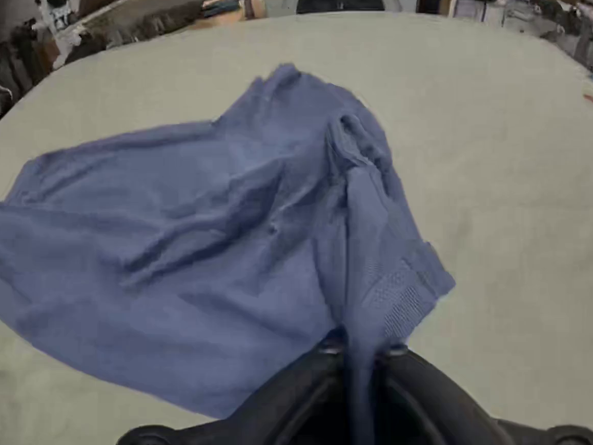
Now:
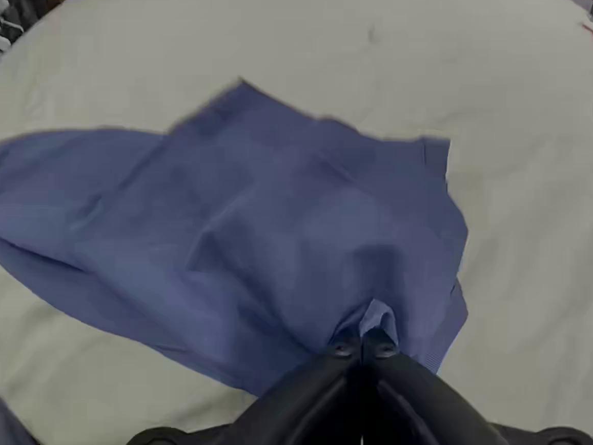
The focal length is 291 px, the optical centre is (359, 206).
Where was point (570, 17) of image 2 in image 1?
[571, 88]
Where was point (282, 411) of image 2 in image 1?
on the gripper
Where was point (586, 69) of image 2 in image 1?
out of view
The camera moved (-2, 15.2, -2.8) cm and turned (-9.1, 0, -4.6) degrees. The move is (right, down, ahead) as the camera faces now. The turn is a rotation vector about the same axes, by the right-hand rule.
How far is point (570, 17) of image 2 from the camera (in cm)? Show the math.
Match in image 1: (571, 88)
Lens distortion: too large to triangulate
Estimated depth: about 46.3 cm
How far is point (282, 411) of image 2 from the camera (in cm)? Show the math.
Match in image 1: it moves with the camera, so can't triangulate
Estimated depth: about 6.3 cm
